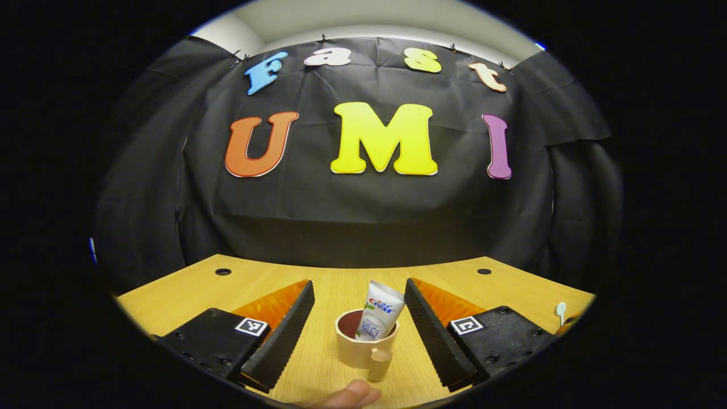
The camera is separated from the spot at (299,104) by 53.3 centimetres.
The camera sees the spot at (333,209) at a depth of 52.9 centimetres.
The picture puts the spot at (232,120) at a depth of 51.2 centimetres.
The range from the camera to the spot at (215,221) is 51.0 centimetres.
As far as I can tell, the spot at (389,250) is 55.1 centimetres from the camera.
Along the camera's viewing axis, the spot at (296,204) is 52.5 centimetres out.
